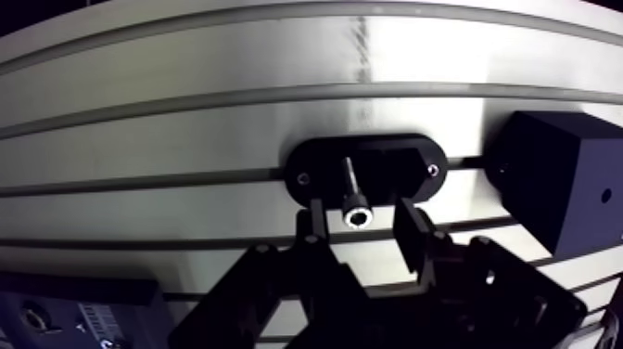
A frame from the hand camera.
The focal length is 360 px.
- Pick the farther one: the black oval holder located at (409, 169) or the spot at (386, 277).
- The spot at (386, 277)
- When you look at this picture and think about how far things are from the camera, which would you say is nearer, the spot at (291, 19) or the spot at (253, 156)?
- The spot at (291, 19)
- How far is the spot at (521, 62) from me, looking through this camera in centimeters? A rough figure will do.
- 20 centimetres
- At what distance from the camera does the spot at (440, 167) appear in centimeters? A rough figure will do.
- 21 centimetres
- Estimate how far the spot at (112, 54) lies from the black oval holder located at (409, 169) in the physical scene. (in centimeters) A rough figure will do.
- 20 centimetres
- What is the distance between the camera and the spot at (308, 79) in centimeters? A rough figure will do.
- 20 centimetres
